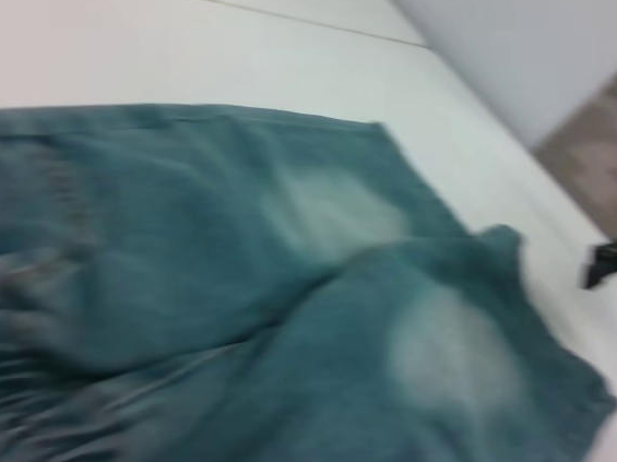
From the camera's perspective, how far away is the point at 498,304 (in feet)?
1.766

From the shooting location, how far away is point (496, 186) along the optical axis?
29.24 inches

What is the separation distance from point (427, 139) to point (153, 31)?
0.330 meters

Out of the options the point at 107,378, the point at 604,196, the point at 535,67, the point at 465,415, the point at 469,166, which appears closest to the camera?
the point at 107,378

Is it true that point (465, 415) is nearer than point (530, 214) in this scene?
Yes

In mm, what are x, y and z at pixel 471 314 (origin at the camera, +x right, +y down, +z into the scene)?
(120, 61, 499)

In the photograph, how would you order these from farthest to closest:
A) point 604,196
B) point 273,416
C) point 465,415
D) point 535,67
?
point 604,196 → point 535,67 → point 465,415 → point 273,416

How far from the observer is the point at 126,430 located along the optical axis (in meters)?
0.245

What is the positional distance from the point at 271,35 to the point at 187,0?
95mm

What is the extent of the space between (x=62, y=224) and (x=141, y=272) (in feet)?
0.134

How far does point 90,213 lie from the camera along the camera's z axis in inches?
12.35

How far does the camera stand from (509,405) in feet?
1.492

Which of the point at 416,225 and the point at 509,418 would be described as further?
the point at 416,225

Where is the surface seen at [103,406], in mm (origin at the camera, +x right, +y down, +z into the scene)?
(-75, 64, 243)

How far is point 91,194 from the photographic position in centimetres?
32.3

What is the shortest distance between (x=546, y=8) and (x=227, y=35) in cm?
52.0

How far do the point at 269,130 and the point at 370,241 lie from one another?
109mm

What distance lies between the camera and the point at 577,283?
2.303ft

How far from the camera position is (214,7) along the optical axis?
579 mm

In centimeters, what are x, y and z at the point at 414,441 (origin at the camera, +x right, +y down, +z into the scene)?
(5.4, 10.8, 34.4)

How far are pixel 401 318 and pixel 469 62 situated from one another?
2.190 ft

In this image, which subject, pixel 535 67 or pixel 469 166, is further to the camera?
pixel 535 67

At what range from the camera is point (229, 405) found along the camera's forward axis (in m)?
0.284
